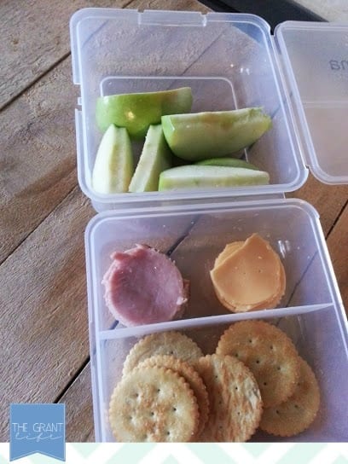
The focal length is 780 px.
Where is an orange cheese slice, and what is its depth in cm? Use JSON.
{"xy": [248, 275], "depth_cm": 43.3}
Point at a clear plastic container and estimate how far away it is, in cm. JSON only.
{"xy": [178, 63], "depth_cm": 51.6}
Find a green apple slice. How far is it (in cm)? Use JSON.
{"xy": [210, 177], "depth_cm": 44.4}
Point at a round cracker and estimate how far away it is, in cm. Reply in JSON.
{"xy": [153, 407], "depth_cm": 39.3}
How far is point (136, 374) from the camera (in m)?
0.399
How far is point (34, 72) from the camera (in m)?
0.495
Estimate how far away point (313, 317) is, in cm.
43.7
